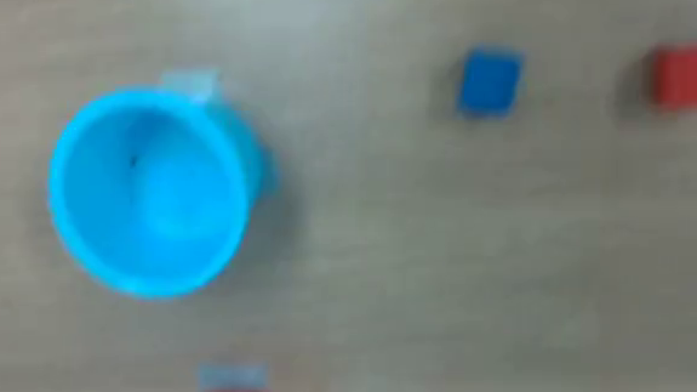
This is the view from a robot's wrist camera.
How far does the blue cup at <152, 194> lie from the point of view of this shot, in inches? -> Close to 16.9 in.
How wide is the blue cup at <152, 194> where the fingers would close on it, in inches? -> Probably around 3.9 in.
